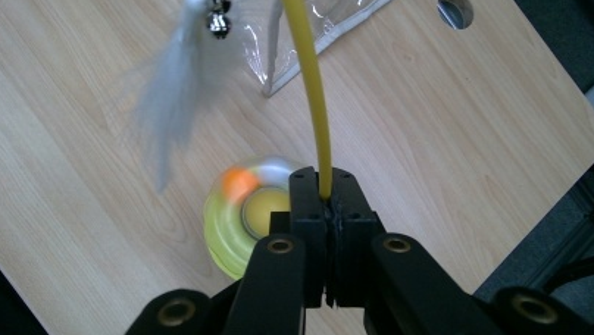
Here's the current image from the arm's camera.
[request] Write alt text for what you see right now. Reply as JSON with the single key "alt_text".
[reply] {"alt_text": "A black gripper holds a yellow rod above a wood-grain table, with a round green and yellow object, white feathers with a bell, and a clear plastic bag nearby."}
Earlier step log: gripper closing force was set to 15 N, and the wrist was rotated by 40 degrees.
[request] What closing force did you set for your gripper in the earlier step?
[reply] 15 N
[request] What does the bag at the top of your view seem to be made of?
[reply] Clear plastic
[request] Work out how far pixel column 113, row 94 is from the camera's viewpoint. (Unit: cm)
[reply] 27.8 cm
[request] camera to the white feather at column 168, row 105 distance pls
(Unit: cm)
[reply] 28.7 cm
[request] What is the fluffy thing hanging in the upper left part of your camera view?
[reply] It is a white feather tuft with a shiny metal bell by it.
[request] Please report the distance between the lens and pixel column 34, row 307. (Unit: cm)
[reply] 24.1 cm
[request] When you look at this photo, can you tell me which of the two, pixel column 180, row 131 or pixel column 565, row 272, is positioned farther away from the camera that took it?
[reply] Pixel column 565, row 272
